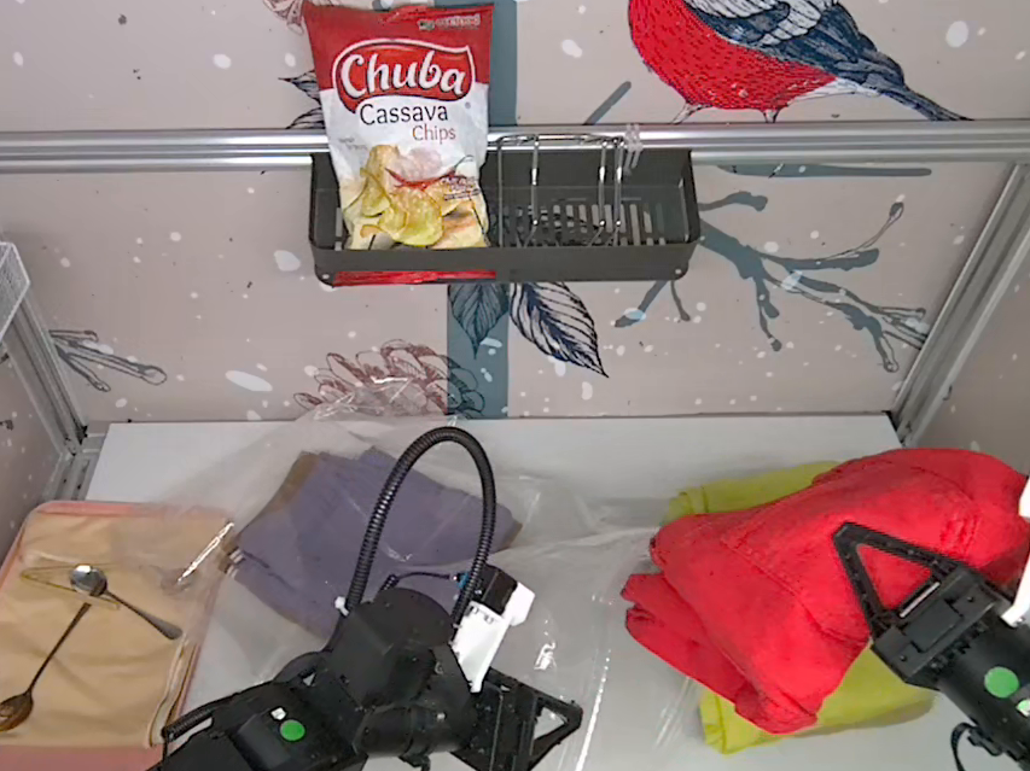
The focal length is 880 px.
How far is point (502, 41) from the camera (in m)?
0.892
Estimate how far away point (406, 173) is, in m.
0.860
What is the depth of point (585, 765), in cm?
71.3
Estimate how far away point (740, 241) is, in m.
1.096
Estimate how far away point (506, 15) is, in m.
0.881
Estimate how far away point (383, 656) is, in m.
0.552
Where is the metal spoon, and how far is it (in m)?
(13, 710), 0.938 m
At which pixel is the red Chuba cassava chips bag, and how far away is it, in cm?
(406, 92), 83.9 cm
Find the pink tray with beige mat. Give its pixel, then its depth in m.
(87, 623), 1.027 m
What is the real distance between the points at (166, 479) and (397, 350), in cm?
36.5
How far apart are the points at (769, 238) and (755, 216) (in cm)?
4.3
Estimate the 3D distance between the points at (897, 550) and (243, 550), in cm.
70.6
